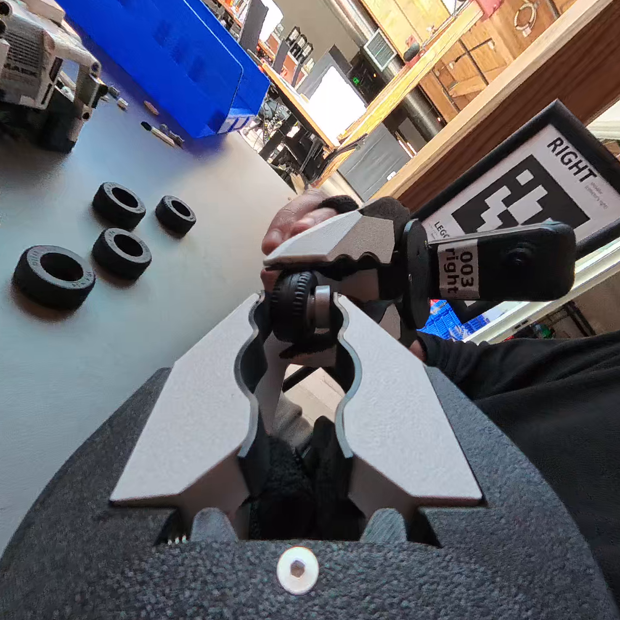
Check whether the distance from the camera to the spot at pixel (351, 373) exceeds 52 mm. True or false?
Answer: true
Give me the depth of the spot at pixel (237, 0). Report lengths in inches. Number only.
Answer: 167.2
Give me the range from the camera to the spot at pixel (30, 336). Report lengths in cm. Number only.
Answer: 14.1
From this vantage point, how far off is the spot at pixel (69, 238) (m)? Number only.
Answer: 0.192
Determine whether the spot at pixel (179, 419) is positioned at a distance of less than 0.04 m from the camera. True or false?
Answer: false
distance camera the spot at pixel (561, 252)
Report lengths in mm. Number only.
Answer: 189
